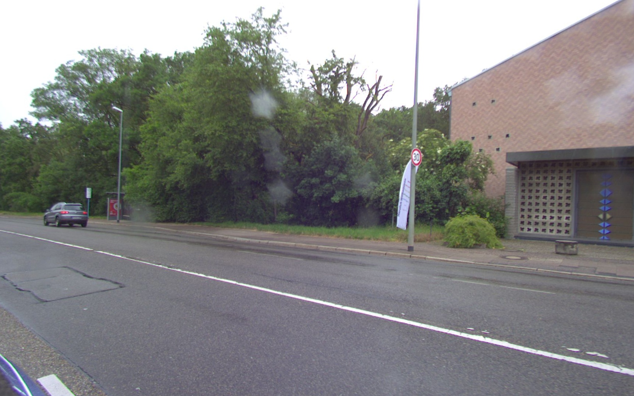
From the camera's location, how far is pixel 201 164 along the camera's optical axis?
25.5m

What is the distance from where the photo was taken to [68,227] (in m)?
24.7

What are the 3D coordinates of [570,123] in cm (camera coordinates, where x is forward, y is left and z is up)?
(1986, -1359, 391)

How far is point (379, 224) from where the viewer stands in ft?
68.8

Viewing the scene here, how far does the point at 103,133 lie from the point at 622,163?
1750 inches

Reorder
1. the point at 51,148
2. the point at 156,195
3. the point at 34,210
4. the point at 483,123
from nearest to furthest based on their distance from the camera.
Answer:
the point at 483,123 < the point at 156,195 < the point at 34,210 < the point at 51,148

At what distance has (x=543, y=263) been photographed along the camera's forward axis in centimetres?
1046

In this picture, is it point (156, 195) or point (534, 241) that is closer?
point (534, 241)

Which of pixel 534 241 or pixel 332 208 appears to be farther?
pixel 332 208

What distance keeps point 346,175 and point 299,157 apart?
3771mm

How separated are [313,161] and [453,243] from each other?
368 inches

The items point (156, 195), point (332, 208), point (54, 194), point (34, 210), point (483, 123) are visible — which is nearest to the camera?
point (332, 208)

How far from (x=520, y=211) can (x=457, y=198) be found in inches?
128

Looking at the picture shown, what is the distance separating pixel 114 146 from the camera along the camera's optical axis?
40.2m

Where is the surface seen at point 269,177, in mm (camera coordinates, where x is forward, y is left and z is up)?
(22906, 3013, 1224)

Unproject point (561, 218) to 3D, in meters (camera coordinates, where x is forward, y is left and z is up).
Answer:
(17.08, -11.27, -0.90)

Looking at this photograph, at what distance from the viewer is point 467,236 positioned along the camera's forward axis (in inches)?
527

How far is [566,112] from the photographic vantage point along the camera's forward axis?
1995 cm

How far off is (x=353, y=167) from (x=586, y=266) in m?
12.5

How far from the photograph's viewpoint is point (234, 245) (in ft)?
51.7

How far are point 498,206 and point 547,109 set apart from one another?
7361 millimetres

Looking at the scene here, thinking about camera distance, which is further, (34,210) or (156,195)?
(34,210)

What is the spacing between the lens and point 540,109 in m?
20.7
